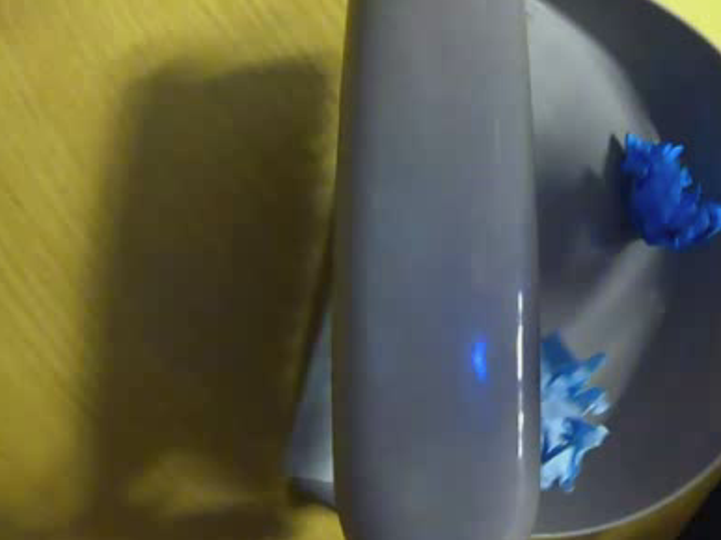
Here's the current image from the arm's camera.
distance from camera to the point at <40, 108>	162 mm.
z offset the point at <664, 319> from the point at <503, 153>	154 mm.
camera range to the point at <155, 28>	177 mm.
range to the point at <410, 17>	111 mm.
